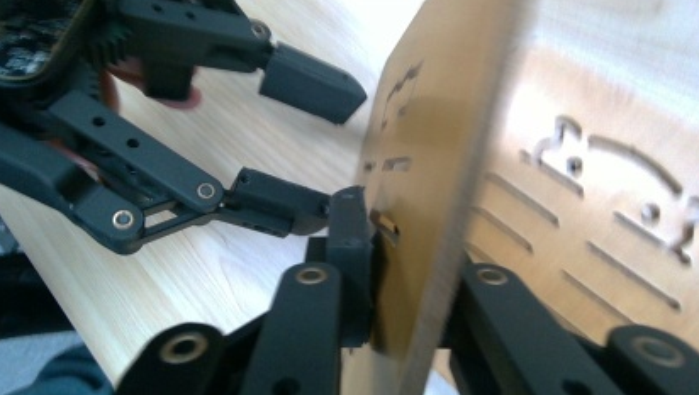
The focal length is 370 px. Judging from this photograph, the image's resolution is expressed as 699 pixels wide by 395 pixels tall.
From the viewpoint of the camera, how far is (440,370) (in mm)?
169

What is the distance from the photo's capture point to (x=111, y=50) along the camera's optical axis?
0.117 meters

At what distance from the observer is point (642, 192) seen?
14.0cm

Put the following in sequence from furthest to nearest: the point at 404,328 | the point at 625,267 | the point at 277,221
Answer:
1. the point at 625,267
2. the point at 277,221
3. the point at 404,328

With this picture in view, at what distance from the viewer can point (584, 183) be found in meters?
0.147

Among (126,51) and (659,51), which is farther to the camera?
(659,51)

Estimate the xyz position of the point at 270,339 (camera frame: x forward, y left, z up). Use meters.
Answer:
(0.056, 0.012, -0.022)

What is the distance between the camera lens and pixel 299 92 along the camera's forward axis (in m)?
0.150

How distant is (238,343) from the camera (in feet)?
0.199

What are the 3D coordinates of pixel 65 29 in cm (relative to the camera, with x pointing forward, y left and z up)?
(10.1, 7.9, 4.6)

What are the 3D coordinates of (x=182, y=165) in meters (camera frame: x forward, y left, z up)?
(0.106, 0.048, 0.009)

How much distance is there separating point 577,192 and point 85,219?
0.549 feet

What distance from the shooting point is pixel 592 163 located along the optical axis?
0.480 ft

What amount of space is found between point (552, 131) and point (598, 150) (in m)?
0.018

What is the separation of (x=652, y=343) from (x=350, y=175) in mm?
149

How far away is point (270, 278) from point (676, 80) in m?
0.208

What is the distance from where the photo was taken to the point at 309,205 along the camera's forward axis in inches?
4.70

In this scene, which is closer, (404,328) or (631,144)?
(404,328)

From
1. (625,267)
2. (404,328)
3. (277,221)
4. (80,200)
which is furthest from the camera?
(625,267)

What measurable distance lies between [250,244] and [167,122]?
103mm

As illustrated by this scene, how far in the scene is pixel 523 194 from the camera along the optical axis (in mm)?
155

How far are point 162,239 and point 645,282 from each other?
259mm

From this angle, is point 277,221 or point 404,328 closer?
point 404,328
